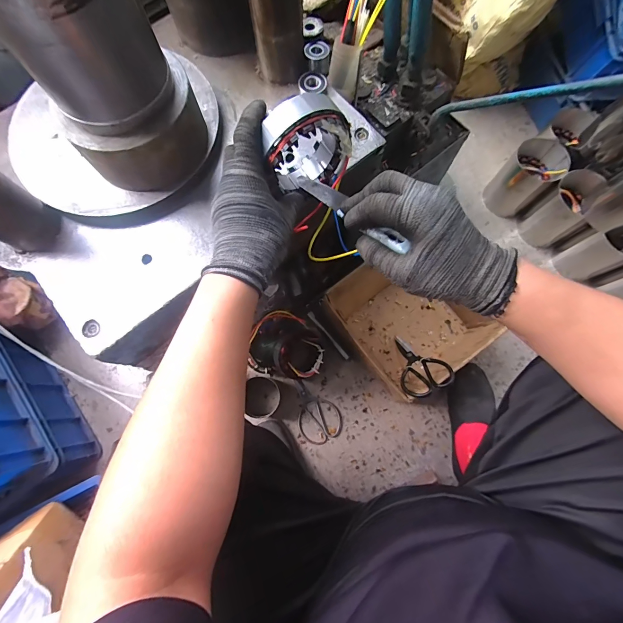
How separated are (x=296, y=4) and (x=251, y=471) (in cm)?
53.6

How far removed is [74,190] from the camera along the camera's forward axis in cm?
41.0

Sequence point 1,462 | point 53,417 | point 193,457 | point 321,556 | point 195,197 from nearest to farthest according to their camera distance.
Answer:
point 193,457
point 321,556
point 195,197
point 1,462
point 53,417

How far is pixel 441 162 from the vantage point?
27.68 inches

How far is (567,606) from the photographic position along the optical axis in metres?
0.24

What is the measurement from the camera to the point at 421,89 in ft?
1.88

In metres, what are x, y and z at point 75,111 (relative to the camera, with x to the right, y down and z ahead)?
(-0.227, -0.192, 0.315)

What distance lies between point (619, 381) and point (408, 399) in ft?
1.36

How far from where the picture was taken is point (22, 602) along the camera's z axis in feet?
1.21

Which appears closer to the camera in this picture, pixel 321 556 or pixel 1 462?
pixel 321 556

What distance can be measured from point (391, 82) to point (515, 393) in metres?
0.55

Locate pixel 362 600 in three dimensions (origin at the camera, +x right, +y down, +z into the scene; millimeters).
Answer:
(39, 224, 255)

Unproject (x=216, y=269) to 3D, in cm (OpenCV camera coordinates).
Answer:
(-8.9, -3.9, 30.8)

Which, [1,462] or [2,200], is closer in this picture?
[2,200]

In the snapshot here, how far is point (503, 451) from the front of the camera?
418mm

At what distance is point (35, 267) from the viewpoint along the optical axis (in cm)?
40.8

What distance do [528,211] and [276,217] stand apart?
0.87 m

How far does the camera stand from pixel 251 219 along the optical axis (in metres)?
0.31

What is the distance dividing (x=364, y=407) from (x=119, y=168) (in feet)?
2.21

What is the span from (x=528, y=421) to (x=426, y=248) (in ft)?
0.91

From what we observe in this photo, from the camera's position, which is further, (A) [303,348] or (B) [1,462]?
(A) [303,348]

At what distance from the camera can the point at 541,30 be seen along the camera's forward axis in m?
0.89

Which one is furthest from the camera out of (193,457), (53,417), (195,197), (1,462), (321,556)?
(53,417)
